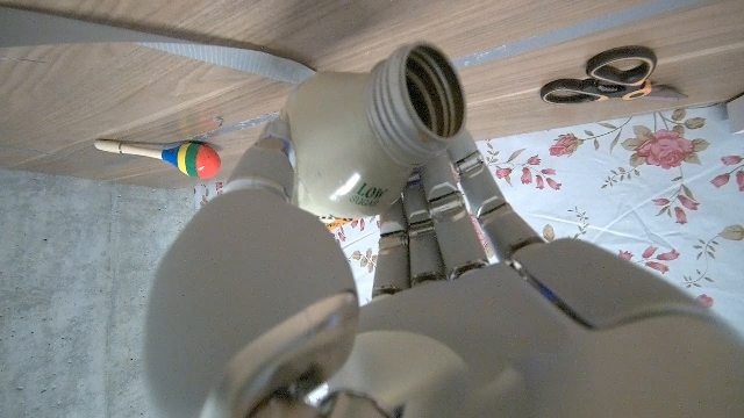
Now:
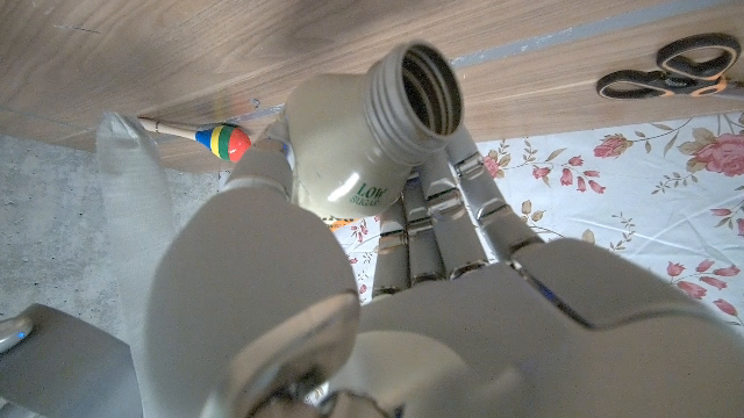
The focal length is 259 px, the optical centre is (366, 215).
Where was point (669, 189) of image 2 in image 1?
[615, 183]
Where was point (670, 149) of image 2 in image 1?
[615, 145]
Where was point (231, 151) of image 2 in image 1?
[200, 168]
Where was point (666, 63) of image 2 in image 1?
[594, 72]
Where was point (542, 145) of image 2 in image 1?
[503, 147]
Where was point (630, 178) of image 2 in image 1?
[582, 174]
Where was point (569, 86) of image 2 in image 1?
[516, 94]
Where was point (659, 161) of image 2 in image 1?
[606, 158]
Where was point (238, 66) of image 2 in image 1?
[196, 88]
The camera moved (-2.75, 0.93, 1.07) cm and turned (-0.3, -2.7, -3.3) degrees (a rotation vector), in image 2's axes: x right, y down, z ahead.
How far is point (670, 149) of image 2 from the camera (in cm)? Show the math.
In image 1: (615, 145)
Lens distortion: small
With the camera's turn undone = (615, 145) rotated by (0.3, 2.7, 3.3) degrees = (644, 156)
Disparity in x = 644 - 670 = -26 px
Pixels from centre = 644 - 366 = 278 px
Depth = (focal length * move right - pixels from centre * move ahead) / disparity = (259 * (-2.75) - 278 * 1.07) / (-26) = (-712.25 - 297.46) / (-26) = -1009.71 / (-26) = 38.8 cm
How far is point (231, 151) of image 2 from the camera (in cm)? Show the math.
In image 1: (200, 168)
Lens distortion: small
With the camera's turn undone = (200, 168) rotated by (0.3, 2.7, 3.3) degrees = (219, 159)
Disparity in x = 219 - 231 = -12 px
Pixels from centre = 219 - 366 = -147 px
Depth = (focal length * move right - pixels from centre * move ahead) / disparity = (259 * (-2.75) - (-147) * 1.07) / (-12) = (-712.25 - (-157.29)) / (-12) = -554.96 / (-12) = 46.2 cm
